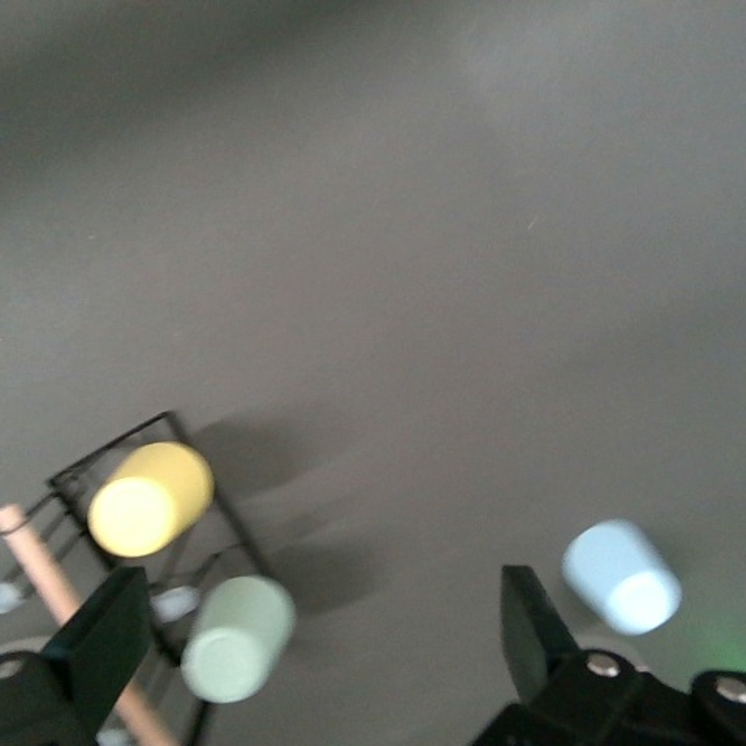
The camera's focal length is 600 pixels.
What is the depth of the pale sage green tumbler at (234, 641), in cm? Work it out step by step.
Actual size ≈ 10.4 cm
Edges: (206, 700), (266, 579)
Size in pixels = √((266 - 206)² + (700 - 579)²) = 135 px
Distance = focal length × actual size / size in pixels = 600 × 10.4 / 135 = 46.2 cm
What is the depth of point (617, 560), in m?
0.537
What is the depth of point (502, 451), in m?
0.577
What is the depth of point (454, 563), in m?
0.597
